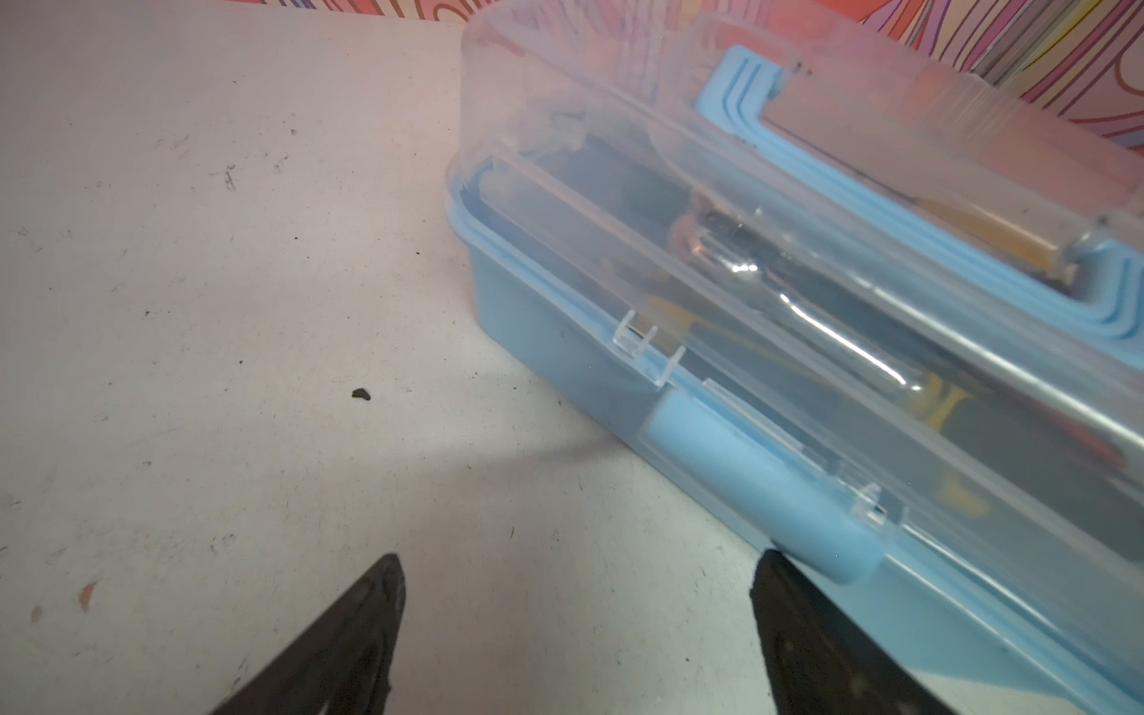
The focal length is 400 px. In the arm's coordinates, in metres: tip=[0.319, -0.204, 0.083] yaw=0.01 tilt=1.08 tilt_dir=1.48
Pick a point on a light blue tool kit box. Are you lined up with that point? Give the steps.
Light blue tool kit box: pixel (812, 261)
Spot straight below the gripper: (537, 607)
Error right in the image ≈ 0.048 m
Error up in the image ≈ 0.058 m
Image right, in the arm's axes = (cos(yaw), sin(yaw)) = (cos(0.01), sin(0.01)) = (1.000, 0.010)
Image up, in the arm's axes = (-sin(yaw), cos(yaw)) = (-0.010, 1.000)
Move = error right · image right + error up · image up = 0.048 · (1.000, 0.010) + 0.058 · (-0.010, 1.000) = (0.047, 0.058) m
Target = tip + move = (0.319, -0.204) + (0.047, 0.058) = (0.366, -0.146) m
Length of the move = √(0.047² + 0.058²) = 0.075 m
Lined up (within 0.02 m)? 0.075 ≥ 0.02, so no
